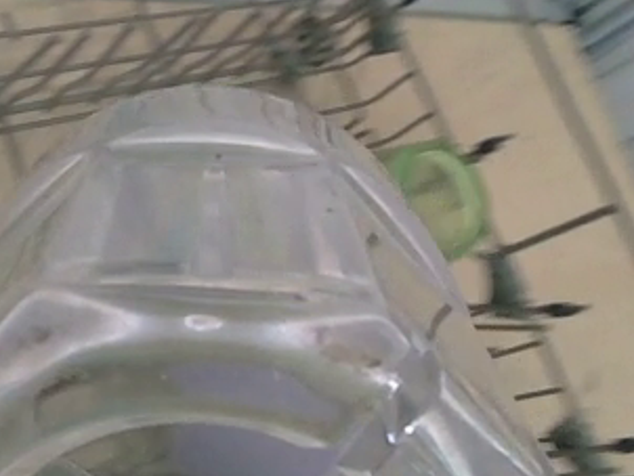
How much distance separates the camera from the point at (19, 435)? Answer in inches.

2.5 inches

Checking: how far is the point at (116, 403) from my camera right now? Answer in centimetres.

6.6 centimetres

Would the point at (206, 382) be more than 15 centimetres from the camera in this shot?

No

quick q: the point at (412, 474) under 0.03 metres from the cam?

No

